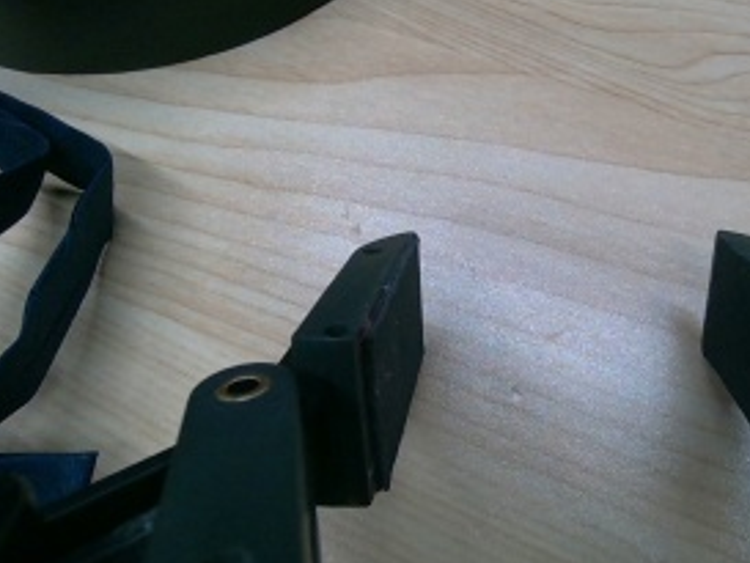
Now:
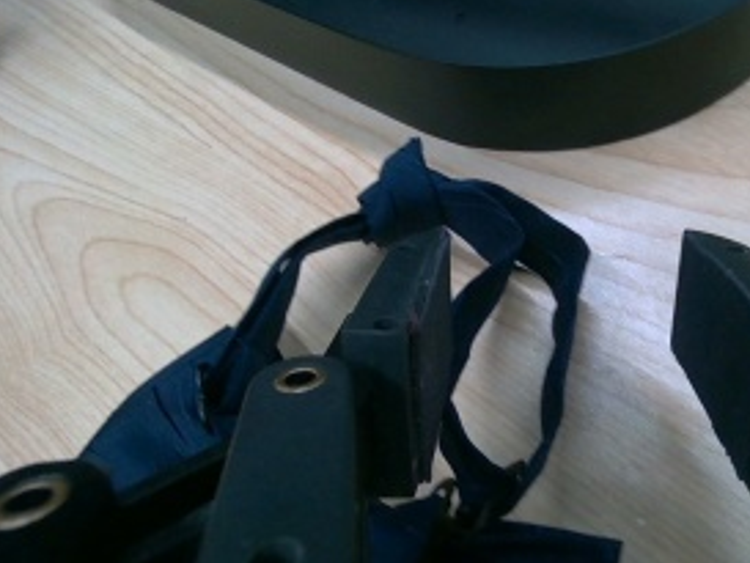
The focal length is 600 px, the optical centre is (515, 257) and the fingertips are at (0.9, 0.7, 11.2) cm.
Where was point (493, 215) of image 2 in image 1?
[8, 127]
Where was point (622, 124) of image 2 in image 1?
[210, 39]
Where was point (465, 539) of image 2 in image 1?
out of view
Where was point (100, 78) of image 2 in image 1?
out of view
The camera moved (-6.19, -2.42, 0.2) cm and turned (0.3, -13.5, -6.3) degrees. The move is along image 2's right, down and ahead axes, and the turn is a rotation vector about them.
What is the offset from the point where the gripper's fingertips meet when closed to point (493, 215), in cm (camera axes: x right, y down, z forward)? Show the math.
Same point in image 1: (8, 127)
Lens distortion: small
Without the rotation = (8, 127) rotated by (-0.3, 13.5, 6.3) degrees = (227, 109)
Disparity in x = 227 - 493 = -266 px
Pixels from centre = 227 - 515 = -288 px
Depth = (focal length * move right - pixels from centre * move ahead) / disparity = (600 * (-6.19) - (-288) * 0.2) / (-266) = (-3714 - (-57.6)) / (-266) = -3656.4 / (-266) = 13.7 cm
Right of the camera = (x - centre x) * depth / focal length = (493 - 515) * 13.7 / 600 = -0.5 cm
Down from the camera = (y - centre y) * depth / focal length = (215 - 257) * 13.7 / 600 = -1.0 cm
From the fingertips = (right, down, depth) - fingertips = (-0.5, -1.0, 13.7) - (0.9, 0.7, 11.2) = (-1.4, -1.7, 2.5) cm
Is that point where the fingertips would close? no
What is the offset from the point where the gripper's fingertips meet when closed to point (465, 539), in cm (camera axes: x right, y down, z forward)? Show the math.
Same point in image 1: out of view, so can't triangulate
Estimated depth: about 10.1 cm
Right of the camera = (x - centre x) * depth / focal length = (465 - 515) * 10.1 / 600 = -0.8 cm
Down from the camera = (y - centre y) * depth / focal length = (539 - 257) * 10.1 / 600 = 4.7 cm
From the fingertips = (right, down, depth) - fingertips = (-0.8, 4.7, 10.1) - (0.9, 0.7, 11.2) = (-1.7, 4.0, -1.1) cm
Is that point where the fingertips would close? no
